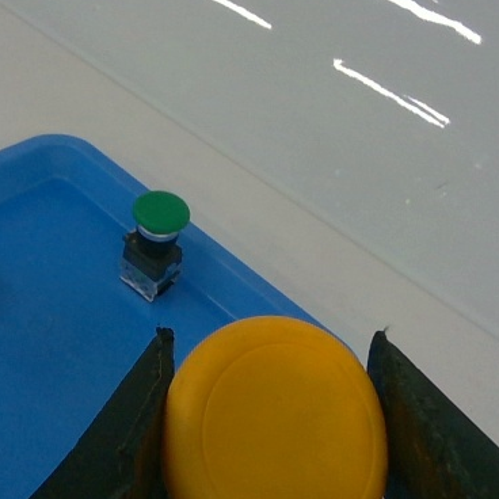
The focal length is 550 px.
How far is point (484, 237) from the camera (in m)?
0.460
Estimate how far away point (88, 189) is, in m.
0.452
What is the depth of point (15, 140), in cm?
49.4
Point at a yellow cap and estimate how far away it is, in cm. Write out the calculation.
Pixel: (275, 434)
Edges: (164, 431), (384, 431)
Size in the image = 384 - 164 = 220 px
True size ≈ 3.4 cm
Depth = focal length · true size / size in the image = 550 · 3.4 / 220 = 8.5 cm
